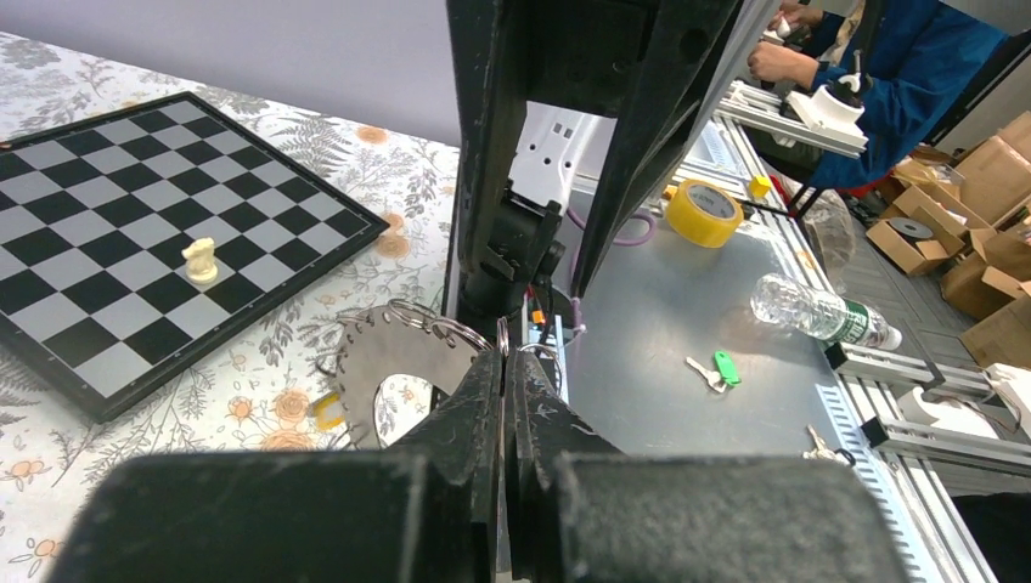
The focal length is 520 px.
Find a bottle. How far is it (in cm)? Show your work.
Location: (832, 318)
Edge pixels: (820, 337), (835, 294)
Size in pixels = √((835 - 820)² + (337 - 294)²) = 46 px
Physical size ≈ 6.0 cm
Distance from the camera = focal length · physical size / size in pixels = 520 · 6.0 / 46 = 67.8 cm
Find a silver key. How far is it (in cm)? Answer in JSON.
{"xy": [714, 379], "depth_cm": 59.6}
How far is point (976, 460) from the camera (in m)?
0.620
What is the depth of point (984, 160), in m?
2.982
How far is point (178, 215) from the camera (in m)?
0.504
